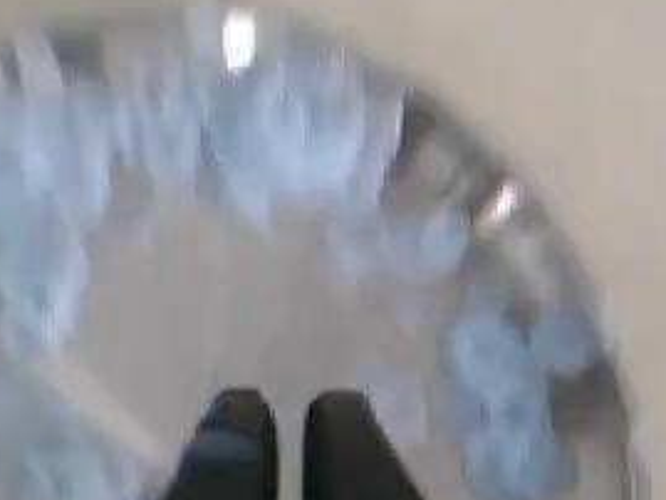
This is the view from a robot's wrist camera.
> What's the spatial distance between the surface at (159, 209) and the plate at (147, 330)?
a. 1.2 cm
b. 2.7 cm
b. 2.7 cm
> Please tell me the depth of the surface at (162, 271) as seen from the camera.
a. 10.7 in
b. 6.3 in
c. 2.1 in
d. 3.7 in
a. 10.7 in
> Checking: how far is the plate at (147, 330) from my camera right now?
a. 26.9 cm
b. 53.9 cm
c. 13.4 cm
a. 26.9 cm
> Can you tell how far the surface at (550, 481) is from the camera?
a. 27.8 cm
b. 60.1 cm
a. 27.8 cm
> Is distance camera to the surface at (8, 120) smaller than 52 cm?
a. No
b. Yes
b. Yes
